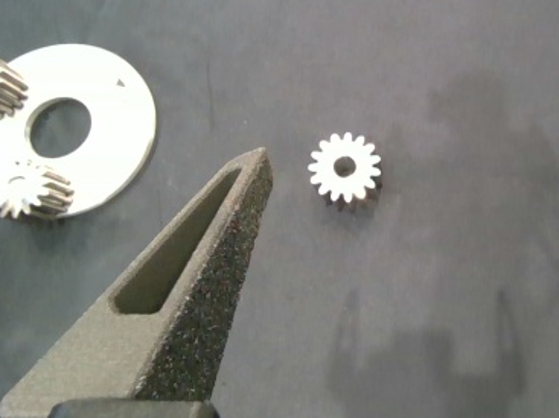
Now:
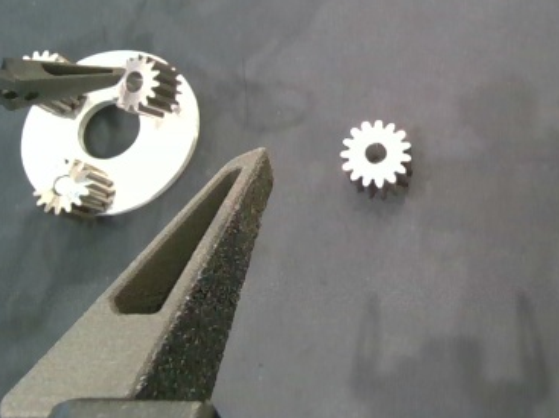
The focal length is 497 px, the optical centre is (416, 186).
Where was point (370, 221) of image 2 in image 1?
[339, 235]
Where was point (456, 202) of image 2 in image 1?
[426, 216]
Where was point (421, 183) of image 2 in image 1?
[390, 196]
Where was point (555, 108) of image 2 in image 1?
[526, 122]
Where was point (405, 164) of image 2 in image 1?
[375, 179]
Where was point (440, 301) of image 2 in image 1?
[409, 317]
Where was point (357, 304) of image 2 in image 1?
[324, 321]
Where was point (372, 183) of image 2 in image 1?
[340, 197]
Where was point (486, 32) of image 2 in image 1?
[459, 43]
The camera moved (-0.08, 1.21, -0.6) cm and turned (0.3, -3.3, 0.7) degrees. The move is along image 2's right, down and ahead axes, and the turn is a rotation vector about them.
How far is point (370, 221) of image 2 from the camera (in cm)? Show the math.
Match in image 1: (339, 235)
Lens distortion: small
With the camera's turn undone = (339, 235) rotated by (-0.3, 3.3, -0.7) degrees = (369, 238)
Parallax in y = 238 − 221 = 17 px
Pixels from centre = 238 − 186 = 52 px
Depth = (focal length × move down − pixels from centre × move ahead) / parallax = (497 × 1.21 − 52 × (-0.6)) / 17 = (601.37 − (-31.2)) / 17 = 632.57 / 17 = 37.2 cm
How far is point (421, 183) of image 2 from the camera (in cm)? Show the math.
Match in image 1: (390, 196)
Lens distortion: small
With the camera's turn undone = (390, 196) rotated by (-0.3, 3.3, -0.7) degrees = (419, 199)
Parallax in y = 199 − 183 = 16 px
Pixels from centre = 199 − 186 = 13 px
Depth = (focal length × move down − pixels from centre × move ahead) / parallax = (497 × 1.21 − 13 × (-0.6)) / 16 = (601.37 − (-7.8)) / 16 = 609.17 / 16 = 38.1 cm
